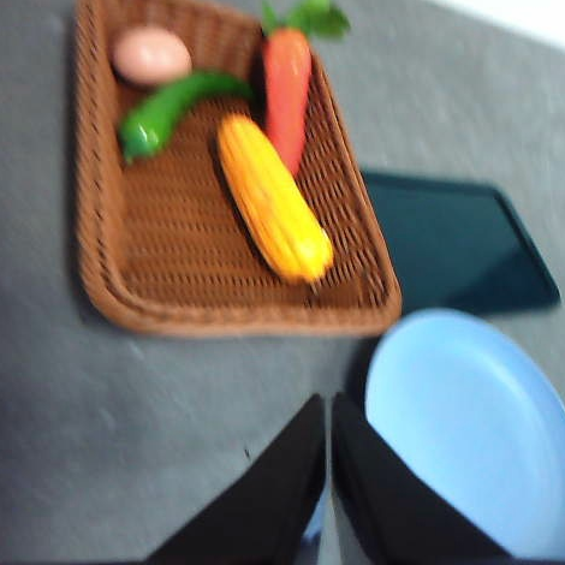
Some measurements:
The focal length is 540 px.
Taking x as the pixel column, increasing rightward, which object would argmin over x return: the red carrot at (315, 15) or the green pepper at (147, 129)?
the green pepper
If a pointer landed on the green pepper at (147, 129) when it was meant for the corn, which direction would correct it, right or left?
right
